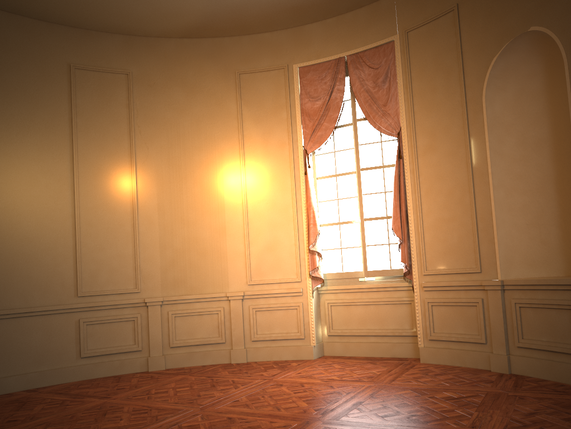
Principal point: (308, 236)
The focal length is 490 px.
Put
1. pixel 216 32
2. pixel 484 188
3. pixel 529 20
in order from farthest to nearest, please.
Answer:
pixel 216 32 → pixel 484 188 → pixel 529 20

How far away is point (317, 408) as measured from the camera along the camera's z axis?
3935 mm

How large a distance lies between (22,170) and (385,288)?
4421mm

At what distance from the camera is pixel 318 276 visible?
6191mm

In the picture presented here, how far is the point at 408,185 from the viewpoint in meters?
5.64

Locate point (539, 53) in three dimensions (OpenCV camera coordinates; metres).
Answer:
(2.21, -1.75, 4.73)

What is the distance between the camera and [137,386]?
5.23 metres

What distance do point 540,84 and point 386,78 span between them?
1.72m

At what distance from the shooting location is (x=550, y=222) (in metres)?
4.81

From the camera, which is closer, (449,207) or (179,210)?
(449,207)

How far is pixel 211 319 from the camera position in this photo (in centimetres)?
630

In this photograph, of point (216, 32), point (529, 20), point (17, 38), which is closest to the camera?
point (529, 20)

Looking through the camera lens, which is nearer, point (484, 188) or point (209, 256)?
point (484, 188)

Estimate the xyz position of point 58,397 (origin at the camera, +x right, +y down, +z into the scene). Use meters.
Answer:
(-2.48, 1.59, 4.91)

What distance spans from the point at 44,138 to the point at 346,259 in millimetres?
3872

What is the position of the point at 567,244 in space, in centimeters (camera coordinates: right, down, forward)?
(246, 7, 468)

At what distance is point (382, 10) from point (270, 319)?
3996 millimetres

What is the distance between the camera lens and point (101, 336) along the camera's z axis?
592cm

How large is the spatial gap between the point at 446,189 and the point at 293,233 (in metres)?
2.00

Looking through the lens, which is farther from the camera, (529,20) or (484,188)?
(484,188)

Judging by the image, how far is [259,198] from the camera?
6406 mm

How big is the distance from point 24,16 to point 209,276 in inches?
147

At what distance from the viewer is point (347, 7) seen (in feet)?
19.8
